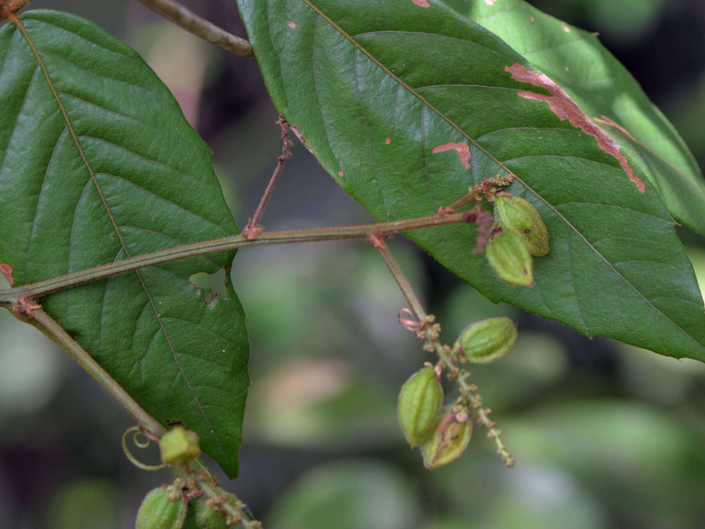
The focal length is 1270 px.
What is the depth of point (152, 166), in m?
0.20
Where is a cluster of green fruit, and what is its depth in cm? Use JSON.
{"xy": [207, 518], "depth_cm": 19.5}
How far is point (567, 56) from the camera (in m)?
0.21
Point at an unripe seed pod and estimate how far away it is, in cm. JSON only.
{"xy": [420, 405], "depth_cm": 20.1}
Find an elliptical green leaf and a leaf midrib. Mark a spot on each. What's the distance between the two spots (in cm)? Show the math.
Elliptical green leaf: pixel (102, 206), depth ~ 19.8 cm
Leaf midrib: pixel (462, 134), depth ~ 19.0 cm
Offset in the image plane ~ 5.6 cm
Depth offset = 19.8 - 19.0 = 0.8 cm
Total distance = sqrt(offset in the image plane**2 + depth offset**2) = sqrt(5.6**2 + 0.8**2) = 5.7 cm
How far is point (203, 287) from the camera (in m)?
0.20
